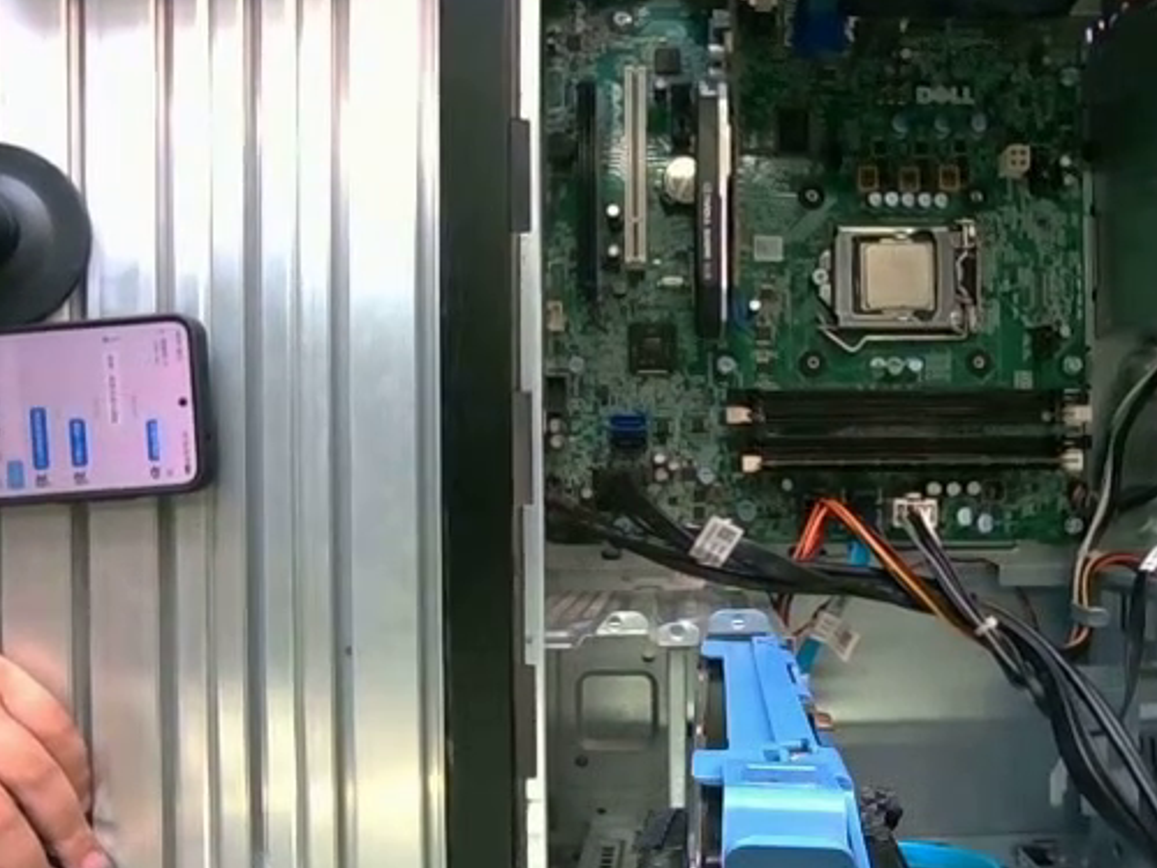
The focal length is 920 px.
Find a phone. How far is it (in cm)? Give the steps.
Location: (93, 408)
Edges: (83, 322), (95, 498)
Apparent size = sqrt((95 - 83)^2 + (498 - 322)^2) = 176 px
True size ≈ 7.8 cm
Distance = focal length * true size / apparent size = 920 * 7.8 / 176 = 40.8 cm
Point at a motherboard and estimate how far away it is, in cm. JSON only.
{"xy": [817, 283], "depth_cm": 40.5}
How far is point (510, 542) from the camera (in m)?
0.249
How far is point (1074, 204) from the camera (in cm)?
41.4
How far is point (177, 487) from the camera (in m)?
0.402
